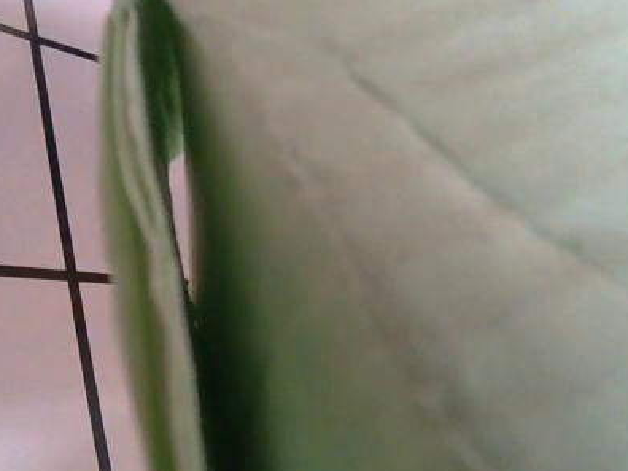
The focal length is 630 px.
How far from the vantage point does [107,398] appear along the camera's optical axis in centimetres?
18.4

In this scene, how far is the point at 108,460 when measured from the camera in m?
0.174

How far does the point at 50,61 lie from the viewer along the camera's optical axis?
0.774 feet

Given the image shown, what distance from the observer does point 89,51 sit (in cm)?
25.5

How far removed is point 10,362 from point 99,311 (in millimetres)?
36

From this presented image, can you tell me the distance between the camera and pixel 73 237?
20.4 centimetres

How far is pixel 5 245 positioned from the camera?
0.604 ft

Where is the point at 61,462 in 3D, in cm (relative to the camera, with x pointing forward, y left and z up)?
(16.3, 7.0, -6.3)

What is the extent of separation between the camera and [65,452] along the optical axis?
0.166 metres

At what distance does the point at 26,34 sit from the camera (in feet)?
0.767

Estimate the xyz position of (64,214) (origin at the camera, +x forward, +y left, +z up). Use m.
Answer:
(0.206, 0.084, 0.007)

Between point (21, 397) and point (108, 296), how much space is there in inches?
1.91

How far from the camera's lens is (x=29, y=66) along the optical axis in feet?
0.745

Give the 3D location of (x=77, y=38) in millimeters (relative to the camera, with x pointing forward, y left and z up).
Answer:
(253, 96, 80)
